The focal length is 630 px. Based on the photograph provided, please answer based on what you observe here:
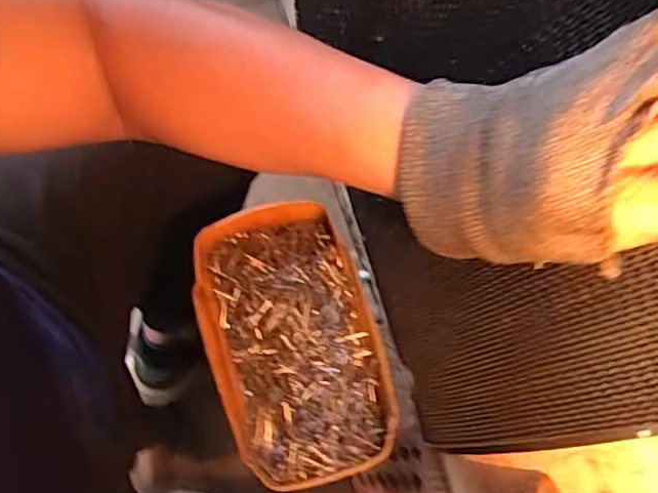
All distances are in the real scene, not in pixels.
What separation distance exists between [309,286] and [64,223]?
0.746 ft

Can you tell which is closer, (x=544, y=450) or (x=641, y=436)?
(x=641, y=436)

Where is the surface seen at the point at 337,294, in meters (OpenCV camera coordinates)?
(0.007, 0.039, 0.511)

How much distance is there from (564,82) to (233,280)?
33.0 cm

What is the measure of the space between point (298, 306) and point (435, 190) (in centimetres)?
24.6

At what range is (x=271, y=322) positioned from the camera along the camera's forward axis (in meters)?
0.507

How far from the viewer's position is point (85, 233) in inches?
23.18

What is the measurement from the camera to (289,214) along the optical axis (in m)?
0.511

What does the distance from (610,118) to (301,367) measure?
34.5cm

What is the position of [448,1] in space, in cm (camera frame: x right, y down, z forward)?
(6.7, -13.7, 35.6)

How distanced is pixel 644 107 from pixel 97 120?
0.908 feet

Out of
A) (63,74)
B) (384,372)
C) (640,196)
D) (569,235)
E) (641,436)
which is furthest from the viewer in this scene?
(384,372)

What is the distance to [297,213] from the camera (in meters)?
0.511

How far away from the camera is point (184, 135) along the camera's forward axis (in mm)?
356

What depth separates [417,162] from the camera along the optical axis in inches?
11.57

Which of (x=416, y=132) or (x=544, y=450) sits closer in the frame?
(x=416, y=132)

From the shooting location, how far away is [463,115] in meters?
0.281

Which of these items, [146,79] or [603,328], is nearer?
[603,328]

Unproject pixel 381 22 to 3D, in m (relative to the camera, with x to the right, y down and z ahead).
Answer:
(0.033, -0.140, 0.401)

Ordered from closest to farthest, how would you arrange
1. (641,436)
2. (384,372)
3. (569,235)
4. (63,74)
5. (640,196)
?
(640,196) < (569,235) < (641,436) < (63,74) < (384,372)

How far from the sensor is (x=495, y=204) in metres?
0.256

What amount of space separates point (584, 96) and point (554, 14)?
104 millimetres

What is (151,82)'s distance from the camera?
34.0 cm
